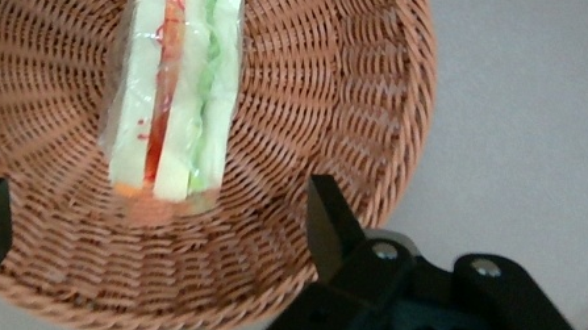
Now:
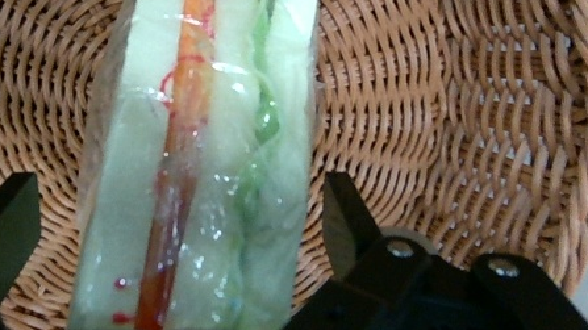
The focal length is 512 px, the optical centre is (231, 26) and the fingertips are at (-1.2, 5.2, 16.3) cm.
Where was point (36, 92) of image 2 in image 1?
[68, 61]
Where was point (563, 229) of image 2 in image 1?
[402, 129]
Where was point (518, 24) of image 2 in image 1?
[371, 3]
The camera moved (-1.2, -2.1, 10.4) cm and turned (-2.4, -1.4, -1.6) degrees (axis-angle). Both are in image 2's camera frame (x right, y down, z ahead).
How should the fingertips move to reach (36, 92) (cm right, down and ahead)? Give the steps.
In image 1: (68, 61)
Lens distortion: small
Without the rotation = (68, 61) rotated by (2.4, 1.4, 1.6) degrees = (81, 35)
Disparity in y = 35 − 92 = -57 px
Pixels from centre = 35 − 26 = 9 px
Depth = (focal length × move down − pixels from centre × move ahead) / disparity = (512 × (-2.1) − 9 × 10.4) / (-57) = (-1075.2 − 93.6) / (-57) = -1168.8 / (-57) = 20.5 cm
Right of the camera = (x − centre x) × depth / focal length = (36 − 231) × 20.5 / 512 = -7.8 cm
Down from the camera = (y − centre y) × depth / focal length = (92 − 26) × 20.5 / 512 = 2.6 cm
Offset = (right, down, depth) − fingertips = (-7.8, 2.6, 20.5) − (-1.2, 5.2, 16.3) = (-6.6, -2.6, 4.2) cm
Would closing now pinch that exact spot? no
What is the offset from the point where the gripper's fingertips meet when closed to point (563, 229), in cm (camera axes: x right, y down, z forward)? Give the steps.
In image 1: (402, 129)
Lens distortion: small
Without the rotation = (402, 129) rotated by (2.4, 1.4, 1.6) degrees = (412, 113)
Disparity in x = 412 − 563 = -151 px
Pixels from centre = 412 − 231 = 181 px
Depth = (focal length × move right − pixels from centre × move ahead) / disparity = (512 × (-1.2) − 181 × 10.4) / (-151) = (-614.4 − 1882.4) / (-151) = -2496.8 / (-151) = 16.5 cm
Right of the camera = (x − centre x) × depth / focal length = (563 − 231) × 16.5 / 512 = 10.7 cm
Down from the camera = (y − centre y) × depth / focal length = (229 − 26) × 16.5 / 512 = 6.5 cm
Offset = (right, down, depth) − fingertips = (10.7, 6.5, 16.5) − (-1.2, 5.2, 16.3) = (11.9, 1.3, 0.2) cm
Would closing now pinch that exact spot? no
